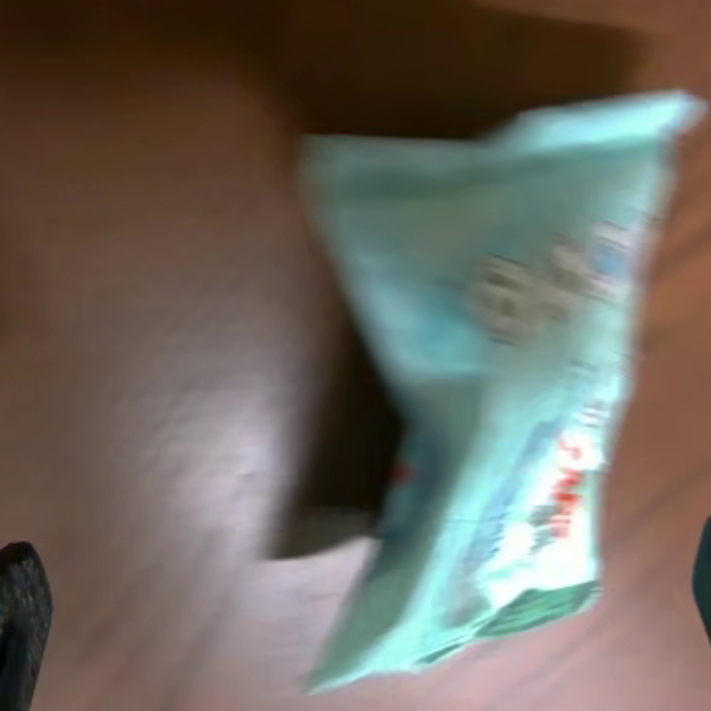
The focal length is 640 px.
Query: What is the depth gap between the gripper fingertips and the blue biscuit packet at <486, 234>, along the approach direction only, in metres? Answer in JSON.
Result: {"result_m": 0.058}
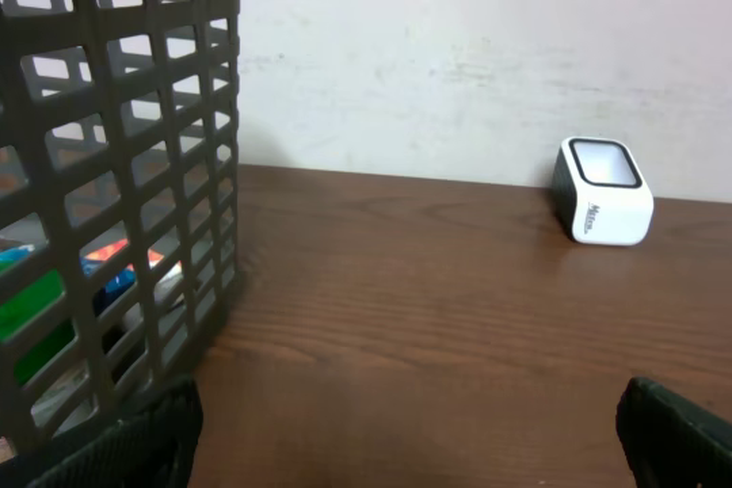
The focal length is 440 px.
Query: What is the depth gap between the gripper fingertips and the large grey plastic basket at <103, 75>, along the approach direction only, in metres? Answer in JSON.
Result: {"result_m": 0.098}
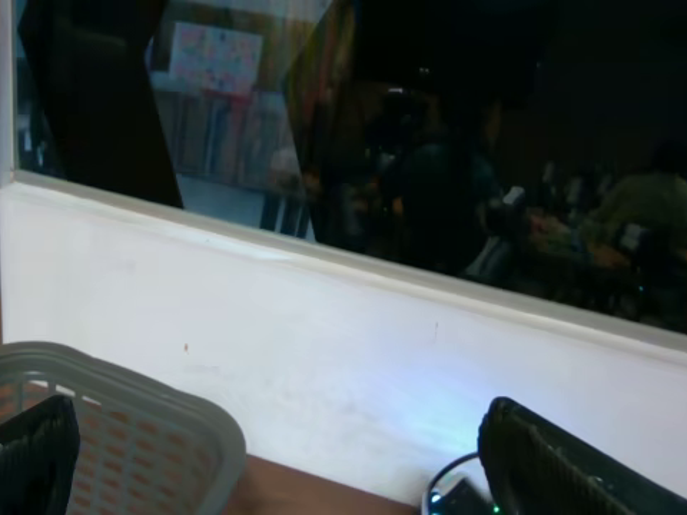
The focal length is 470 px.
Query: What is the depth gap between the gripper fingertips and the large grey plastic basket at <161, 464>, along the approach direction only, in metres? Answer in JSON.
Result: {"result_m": 0.269}
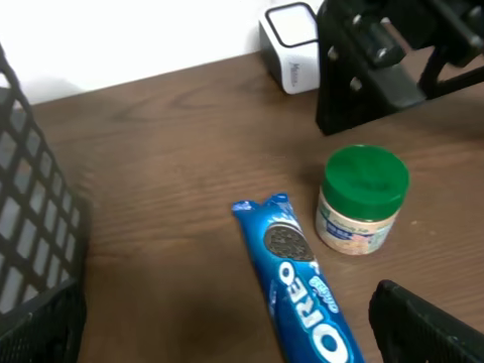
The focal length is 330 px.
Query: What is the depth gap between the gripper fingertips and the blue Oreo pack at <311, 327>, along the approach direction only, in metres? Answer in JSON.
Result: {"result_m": 0.101}
